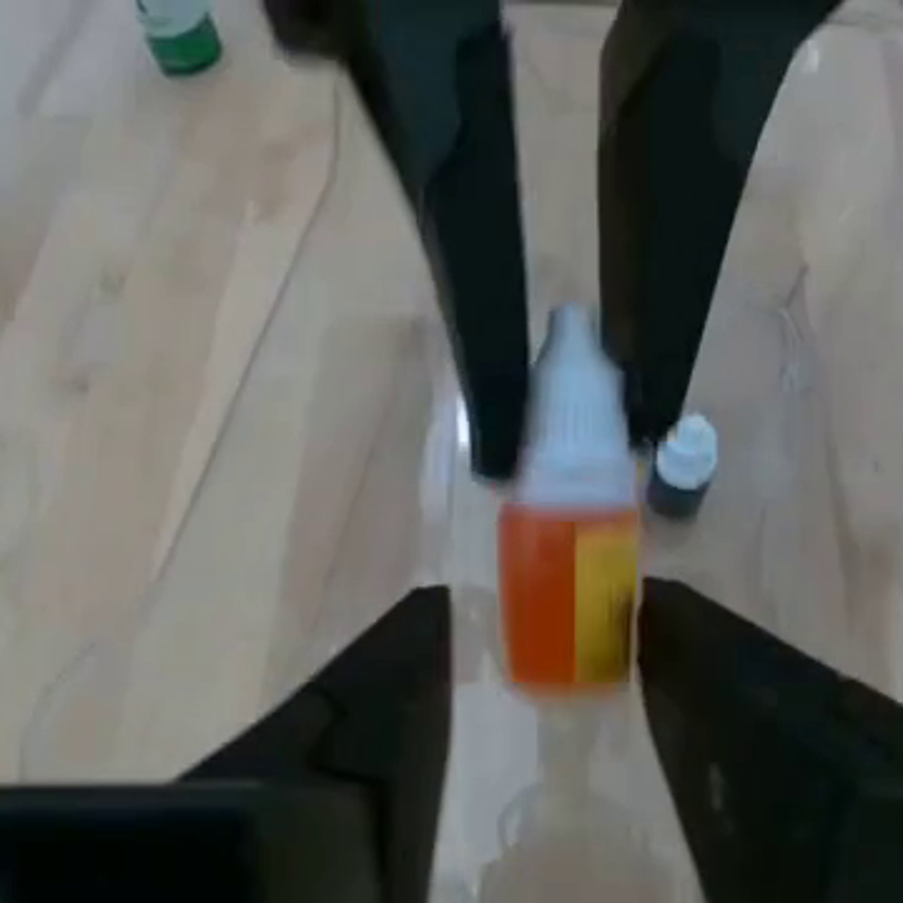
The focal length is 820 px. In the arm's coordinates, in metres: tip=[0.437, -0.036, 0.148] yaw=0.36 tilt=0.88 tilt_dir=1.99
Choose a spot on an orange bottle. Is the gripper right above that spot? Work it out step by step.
Orange bottle: at (570, 525)
Spot straight below the gripper: (538, 601)
Offset right in the image ≈ 0.003 m
Offset up in the image ≈ -0.002 m
Image right, in the arm's axes = (cos(yaw), sin(yaw)) = (cos(0.36), sin(0.36)) = (0.936, 0.352)
Image up, in the arm's axes = (-sin(yaw), cos(yaw)) = (-0.352, 0.936)
Move = offset right · image right + offset up · image up = 0.003 · (0.936, 0.352) + (-0.002) · (-0.352, 0.936) = (0.004, -0.001) m
New position = tip + move = (0.437, -0.036) + (0.004, -0.001) = (0.441, -0.037) m
Length of the move = √(0.004² + (-0.001)²) = 0.004 m
Lined up (within 0.02 m)? 0.004 < 0.02, so yes
